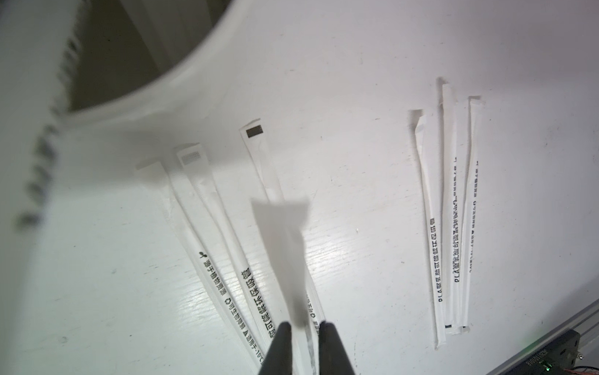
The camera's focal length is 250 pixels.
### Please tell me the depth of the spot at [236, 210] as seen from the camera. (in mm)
169

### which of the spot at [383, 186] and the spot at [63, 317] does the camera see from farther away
spot at [383, 186]

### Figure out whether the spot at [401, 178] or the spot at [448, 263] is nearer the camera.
spot at [401, 178]

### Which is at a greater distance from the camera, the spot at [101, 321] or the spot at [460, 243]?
spot at [460, 243]

